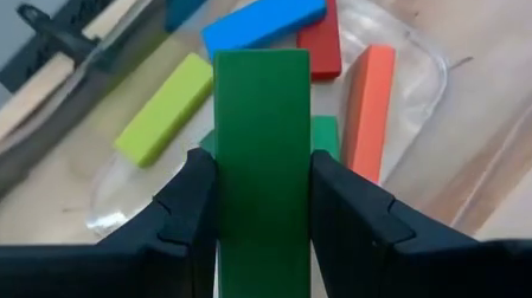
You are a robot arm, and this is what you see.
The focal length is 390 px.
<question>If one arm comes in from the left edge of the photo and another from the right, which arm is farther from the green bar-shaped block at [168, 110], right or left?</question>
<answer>Right</answer>
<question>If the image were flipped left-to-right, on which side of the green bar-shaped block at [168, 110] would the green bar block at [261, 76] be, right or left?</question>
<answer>Left</answer>
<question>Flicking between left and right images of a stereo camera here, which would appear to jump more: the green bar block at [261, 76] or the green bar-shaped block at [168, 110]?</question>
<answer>The green bar block</answer>
